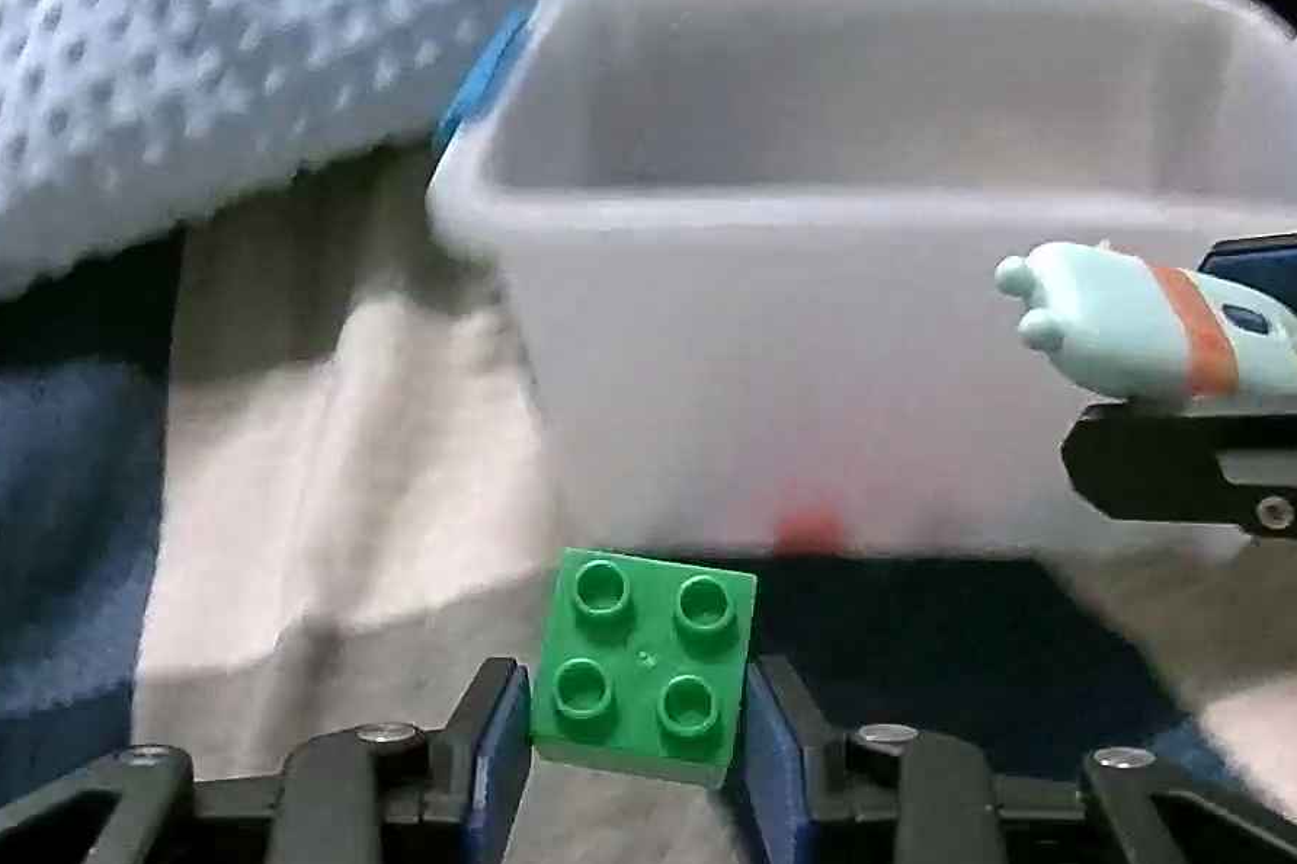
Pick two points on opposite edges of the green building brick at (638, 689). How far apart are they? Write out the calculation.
True size ≈ 3.2 cm
Endpoints: (625, 772), (659, 560)
Apparent size = √((659 - 625)² + (772 - 560)²) = 215 px
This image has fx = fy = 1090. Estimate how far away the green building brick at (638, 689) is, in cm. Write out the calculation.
Depth = focal length × true size / apparent size = 1090 × 3.2 / 215 = 16.2 cm
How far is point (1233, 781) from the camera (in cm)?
25.5
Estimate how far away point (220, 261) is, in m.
0.43
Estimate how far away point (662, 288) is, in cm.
28.2
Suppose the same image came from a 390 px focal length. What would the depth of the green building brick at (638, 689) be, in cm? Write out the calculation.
Depth = focal length × true size / apparent size = 390 × 3.2 / 215 = 5.8 cm
